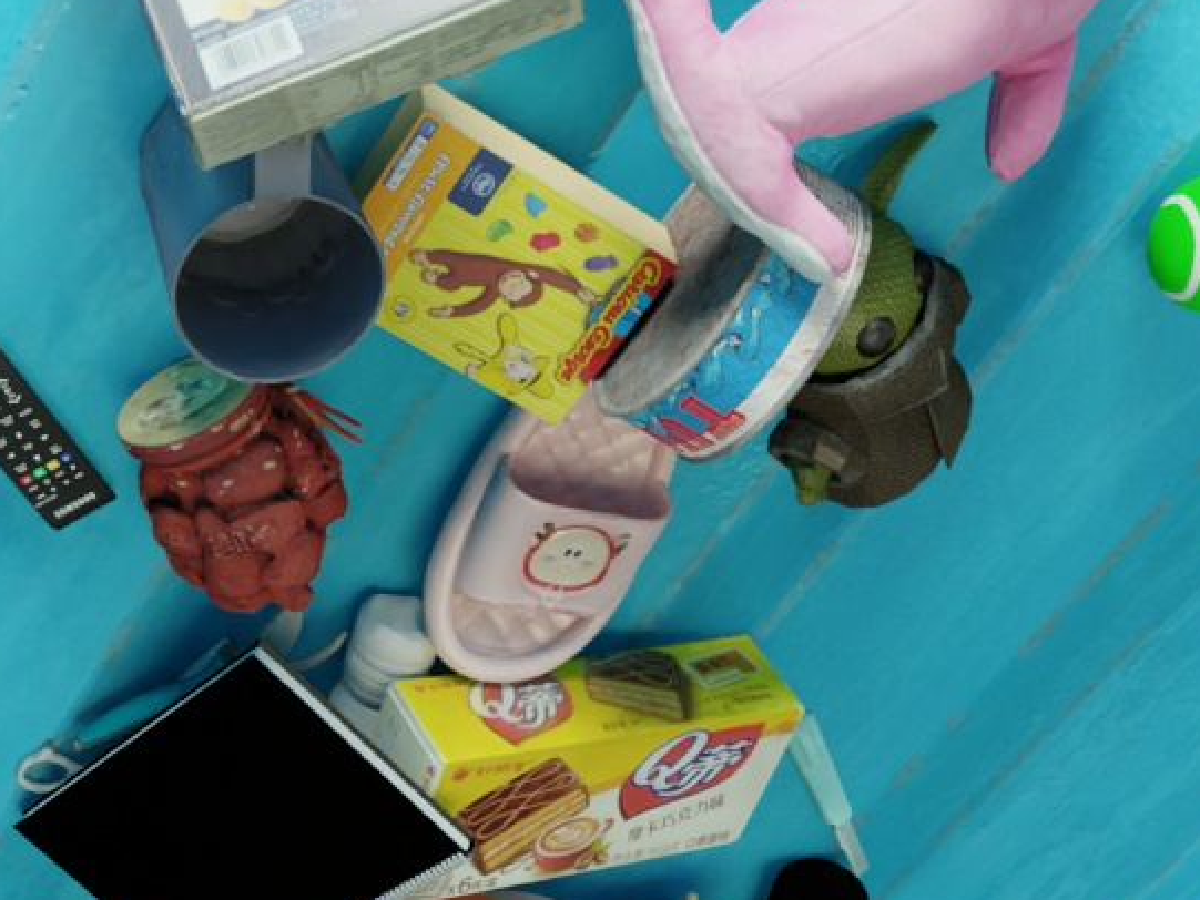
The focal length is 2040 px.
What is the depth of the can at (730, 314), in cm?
84.6
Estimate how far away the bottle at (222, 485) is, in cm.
91.1
